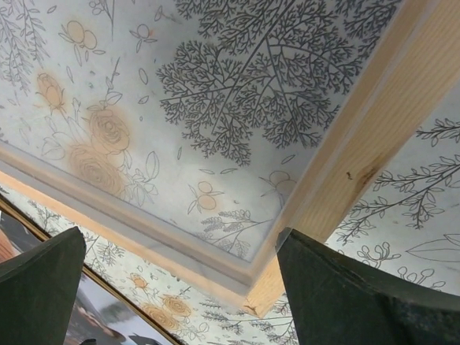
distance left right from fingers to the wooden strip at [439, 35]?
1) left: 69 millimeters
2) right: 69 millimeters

2)

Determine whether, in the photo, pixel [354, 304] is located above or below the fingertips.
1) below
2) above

1)

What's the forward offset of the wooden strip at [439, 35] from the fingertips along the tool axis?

8 millimeters

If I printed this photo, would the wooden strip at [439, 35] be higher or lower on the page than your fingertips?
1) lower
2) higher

2)

